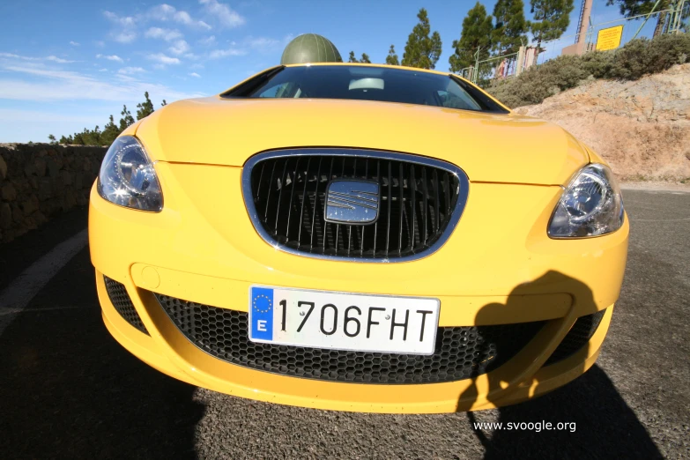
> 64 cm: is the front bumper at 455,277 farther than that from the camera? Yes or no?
Yes.
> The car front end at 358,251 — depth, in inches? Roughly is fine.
51 in.
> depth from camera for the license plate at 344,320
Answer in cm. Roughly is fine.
126 cm.
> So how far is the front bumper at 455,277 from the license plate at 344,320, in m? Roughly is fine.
0.31 m.
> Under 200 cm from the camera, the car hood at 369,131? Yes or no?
Yes.
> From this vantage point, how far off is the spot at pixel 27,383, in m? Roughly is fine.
1.67 m.
